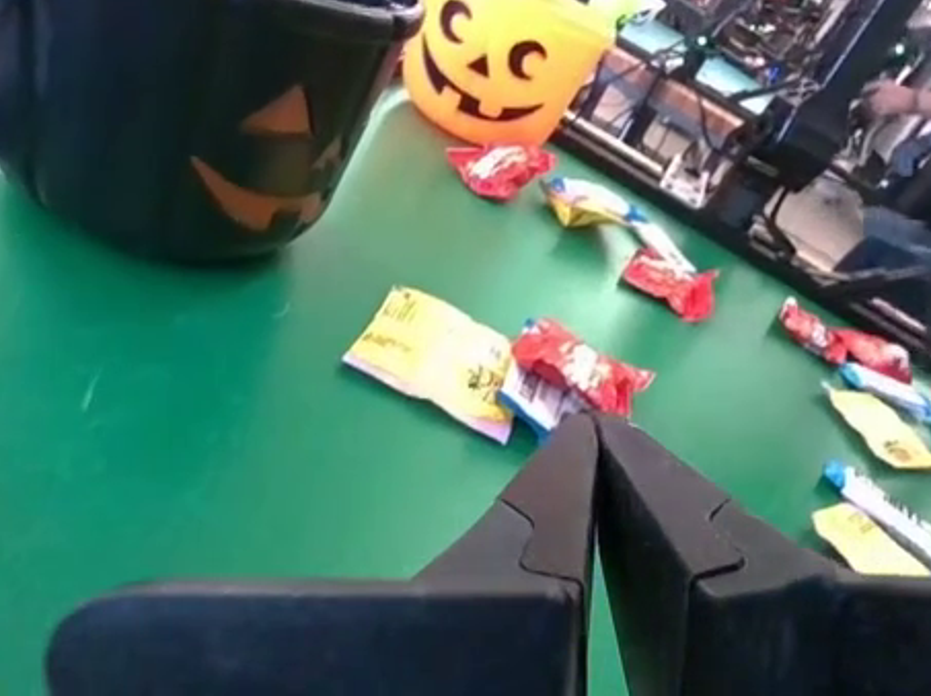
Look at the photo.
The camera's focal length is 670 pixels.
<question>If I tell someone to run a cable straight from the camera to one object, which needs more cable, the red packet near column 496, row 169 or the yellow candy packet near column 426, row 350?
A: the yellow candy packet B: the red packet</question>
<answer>B</answer>
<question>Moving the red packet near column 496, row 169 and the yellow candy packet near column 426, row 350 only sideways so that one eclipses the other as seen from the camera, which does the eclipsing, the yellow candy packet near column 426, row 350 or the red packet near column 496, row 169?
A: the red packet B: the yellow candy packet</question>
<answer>B</answer>
